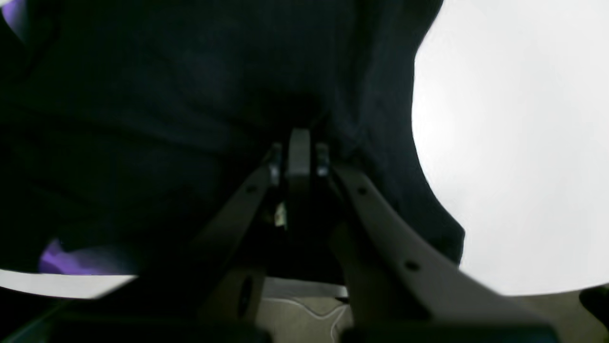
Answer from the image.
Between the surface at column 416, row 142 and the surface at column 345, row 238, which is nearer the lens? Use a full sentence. Measured from the camera, the closer of the surface at column 345, row 238 and the surface at column 416, row 142 is the surface at column 345, row 238.
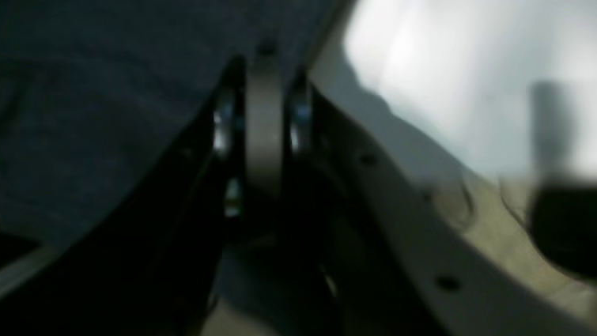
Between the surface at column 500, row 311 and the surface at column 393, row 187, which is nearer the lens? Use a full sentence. Measured from the camera, the closer of the surface at column 393, row 187 and the surface at column 500, row 311 is the surface at column 500, row 311.
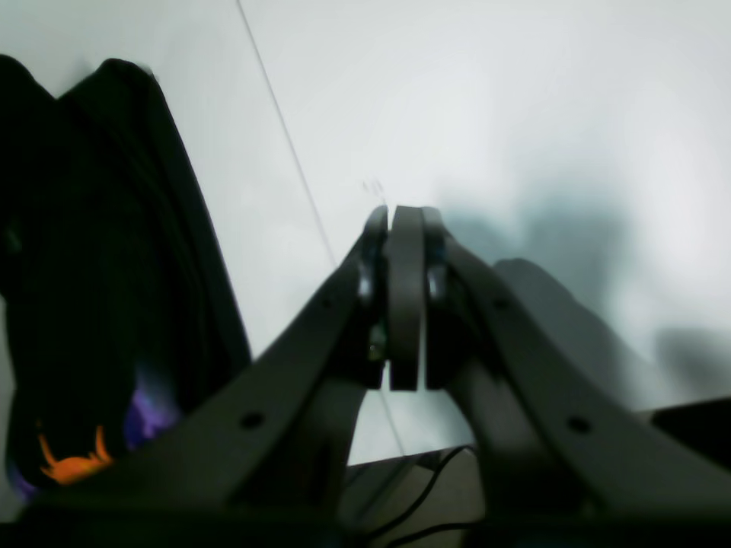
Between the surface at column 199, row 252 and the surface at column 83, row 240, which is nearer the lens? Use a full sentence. Measured from the camera, the closer of the surface at column 83, row 240 and the surface at column 199, row 252 is the surface at column 199, row 252.
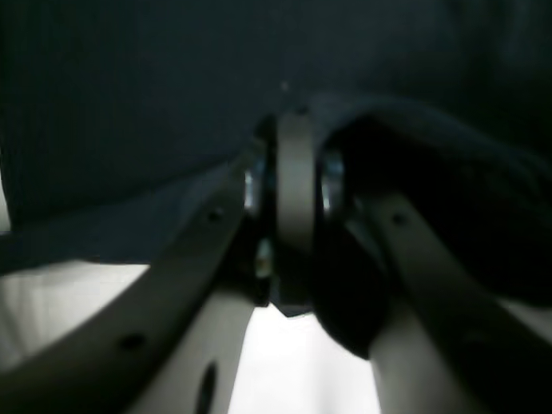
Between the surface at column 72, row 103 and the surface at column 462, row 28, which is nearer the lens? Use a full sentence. Measured from the camera, the closer of the surface at column 462, row 28 and the surface at column 72, row 103 is the surface at column 462, row 28.
